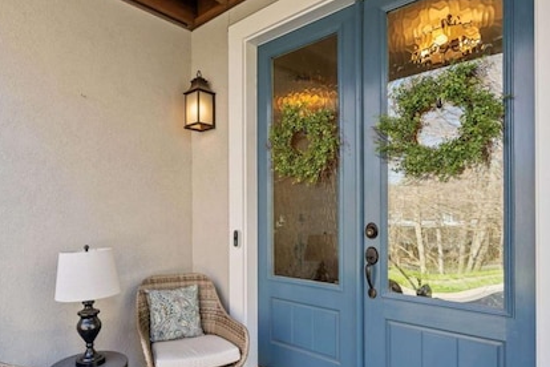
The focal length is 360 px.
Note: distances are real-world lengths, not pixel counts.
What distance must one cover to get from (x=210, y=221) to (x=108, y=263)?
41.3 inches

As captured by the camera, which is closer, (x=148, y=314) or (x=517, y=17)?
(x=517, y=17)

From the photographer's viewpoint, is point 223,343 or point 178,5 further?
point 178,5

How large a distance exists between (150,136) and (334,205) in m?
1.50

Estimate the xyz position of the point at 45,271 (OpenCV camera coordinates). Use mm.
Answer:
(-1462, 562, 2051)

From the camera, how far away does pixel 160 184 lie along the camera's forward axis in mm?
2805

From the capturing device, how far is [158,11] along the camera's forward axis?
112 inches

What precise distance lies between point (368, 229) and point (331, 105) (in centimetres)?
87

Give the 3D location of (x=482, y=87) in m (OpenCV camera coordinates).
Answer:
(1.02, -0.47, 2.01)

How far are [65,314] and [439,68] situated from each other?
8.87 feet

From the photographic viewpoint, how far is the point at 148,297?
239cm

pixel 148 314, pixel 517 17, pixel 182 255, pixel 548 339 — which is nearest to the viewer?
pixel 548 339

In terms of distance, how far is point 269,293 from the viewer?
8.85 ft

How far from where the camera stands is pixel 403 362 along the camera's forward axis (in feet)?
6.94

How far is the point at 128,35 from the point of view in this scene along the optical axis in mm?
2676

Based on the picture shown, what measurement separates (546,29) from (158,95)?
237 centimetres

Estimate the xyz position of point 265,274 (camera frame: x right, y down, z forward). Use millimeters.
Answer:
(-92, 707, 2714)

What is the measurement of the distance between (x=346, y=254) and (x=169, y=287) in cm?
134

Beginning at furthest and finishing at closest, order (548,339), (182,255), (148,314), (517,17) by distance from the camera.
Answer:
1. (182,255)
2. (148,314)
3. (517,17)
4. (548,339)

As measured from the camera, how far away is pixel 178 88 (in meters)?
3.04

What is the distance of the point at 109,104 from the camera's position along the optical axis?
98.5 inches

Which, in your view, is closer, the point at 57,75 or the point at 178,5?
the point at 57,75

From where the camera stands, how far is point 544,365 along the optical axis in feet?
5.42
